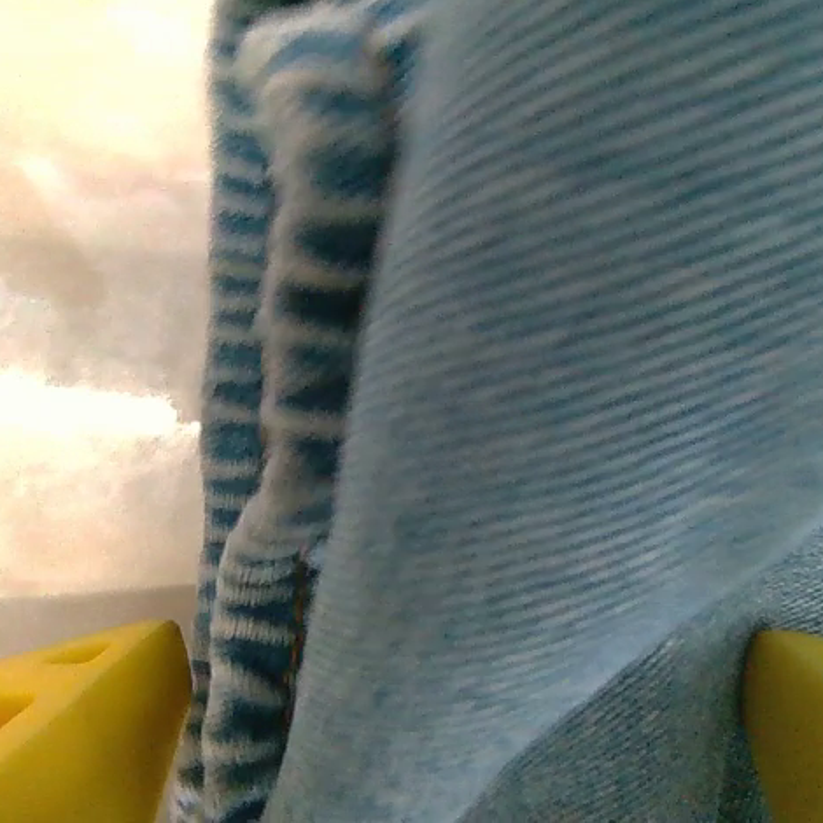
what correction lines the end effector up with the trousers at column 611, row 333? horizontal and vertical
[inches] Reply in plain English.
Approximately 0 inches to the right and 2 inches up.

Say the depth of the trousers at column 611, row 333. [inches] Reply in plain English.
The depth is 2 inches.

